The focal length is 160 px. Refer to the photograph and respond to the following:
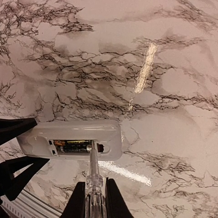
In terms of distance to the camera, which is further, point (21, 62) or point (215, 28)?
point (21, 62)

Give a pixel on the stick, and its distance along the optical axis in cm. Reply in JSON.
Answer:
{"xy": [93, 169], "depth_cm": 11.4}

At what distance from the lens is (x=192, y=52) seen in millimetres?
228

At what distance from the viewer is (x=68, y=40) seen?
26.5 cm

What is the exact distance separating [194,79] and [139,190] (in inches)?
8.44

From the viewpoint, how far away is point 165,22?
232 millimetres

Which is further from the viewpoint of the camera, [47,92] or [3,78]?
[3,78]

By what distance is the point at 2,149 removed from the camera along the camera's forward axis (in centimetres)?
31.3

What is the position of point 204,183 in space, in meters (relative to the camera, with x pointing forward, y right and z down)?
(0.235, 0.184, 0.137)

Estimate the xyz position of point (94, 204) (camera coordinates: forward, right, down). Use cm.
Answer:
(7.4, -0.7, 5.2)

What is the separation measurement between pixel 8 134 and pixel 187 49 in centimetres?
28.4

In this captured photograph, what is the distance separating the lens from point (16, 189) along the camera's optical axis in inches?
5.84

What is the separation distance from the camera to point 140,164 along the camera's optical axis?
25.5cm

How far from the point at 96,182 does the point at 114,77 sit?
18.8 cm

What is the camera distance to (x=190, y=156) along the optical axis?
0.24 m

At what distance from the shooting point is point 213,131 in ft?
0.75

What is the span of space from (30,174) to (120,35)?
0.25 metres

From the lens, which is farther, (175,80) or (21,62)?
(21,62)
